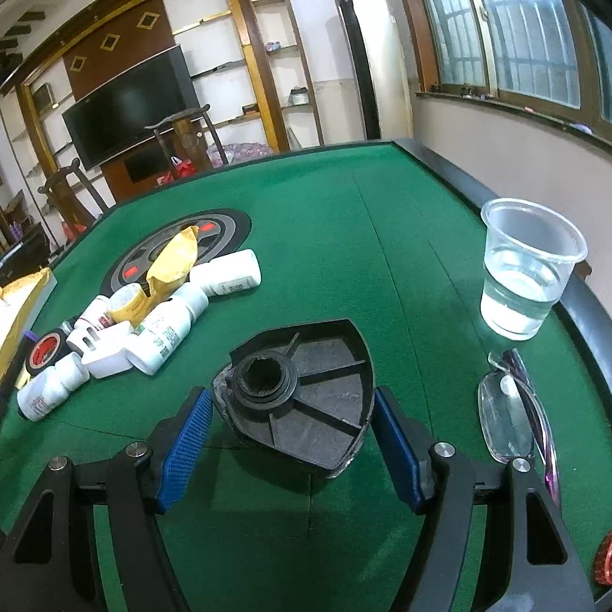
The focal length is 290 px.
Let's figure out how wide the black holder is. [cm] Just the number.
5.9
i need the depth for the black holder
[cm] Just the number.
10.5
